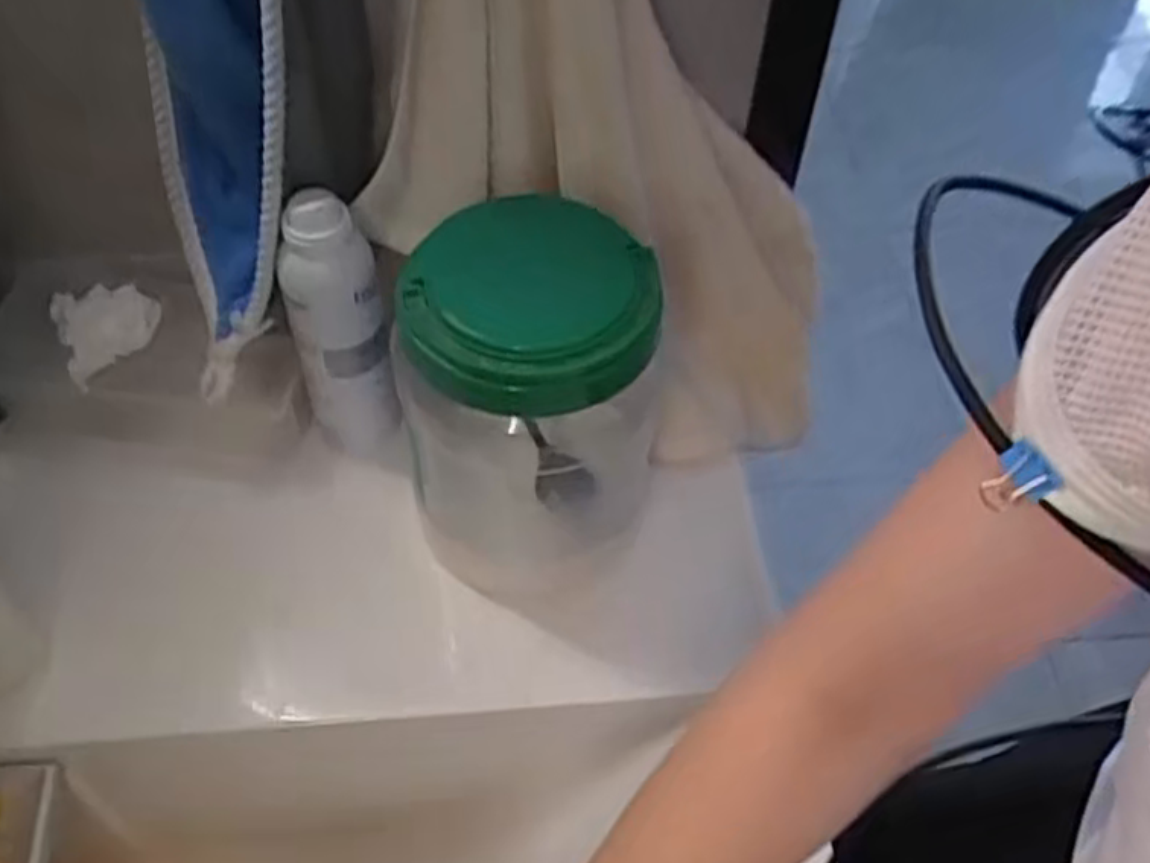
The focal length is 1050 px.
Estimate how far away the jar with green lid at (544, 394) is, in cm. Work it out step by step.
Edges: (531, 193), (531, 599)
Physical size ≈ 20.4 cm
Size in pixels = 599 - 193 = 406 px
Depth = focal length · physical size / size in pixels = 1050 · 20.4 / 406 = 52.8 cm
